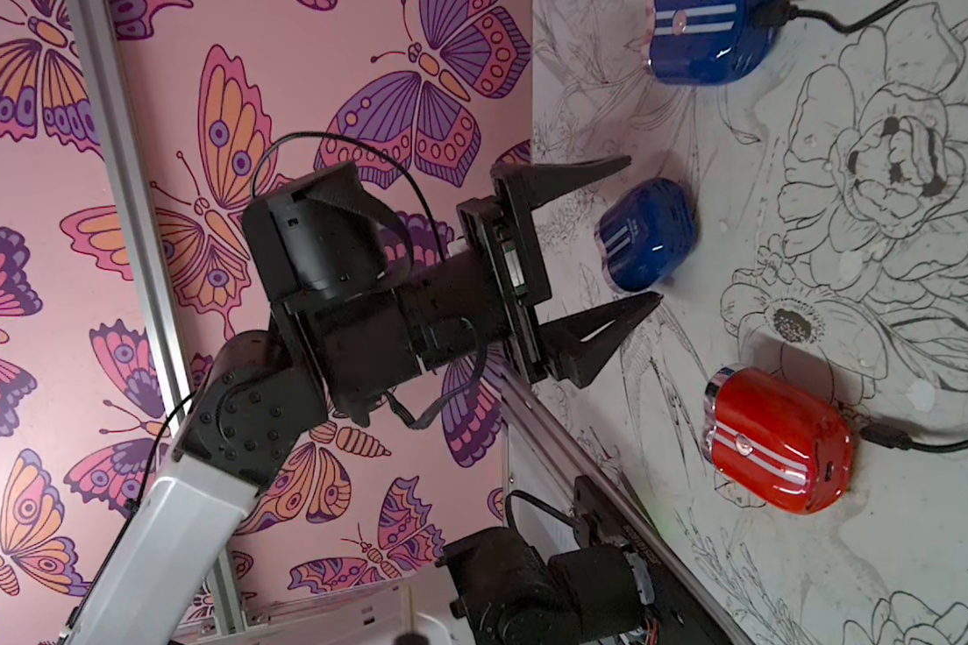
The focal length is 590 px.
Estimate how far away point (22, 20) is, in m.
0.532
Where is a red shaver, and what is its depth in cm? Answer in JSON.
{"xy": [779, 439], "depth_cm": 27.2}
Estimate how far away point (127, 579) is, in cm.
35.0
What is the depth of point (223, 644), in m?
0.433
